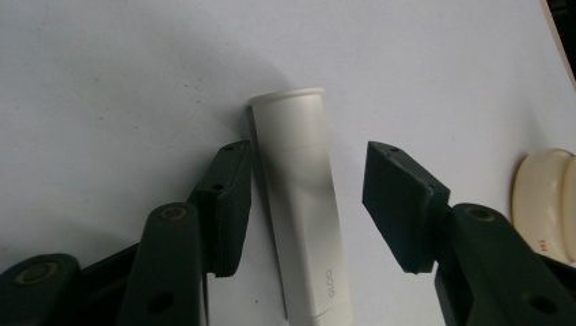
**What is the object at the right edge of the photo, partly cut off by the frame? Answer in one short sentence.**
It is a rounded, cream-coloured object that looks like a cap or knob.

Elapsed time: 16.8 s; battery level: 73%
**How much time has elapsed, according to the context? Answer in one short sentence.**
The elapsed time is 16.8 s.

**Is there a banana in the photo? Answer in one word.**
No

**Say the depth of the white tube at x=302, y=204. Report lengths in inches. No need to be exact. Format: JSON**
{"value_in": 4}

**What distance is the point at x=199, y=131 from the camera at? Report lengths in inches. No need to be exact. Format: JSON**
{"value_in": 4}

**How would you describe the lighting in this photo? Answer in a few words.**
Dim and soft, with faint shadows

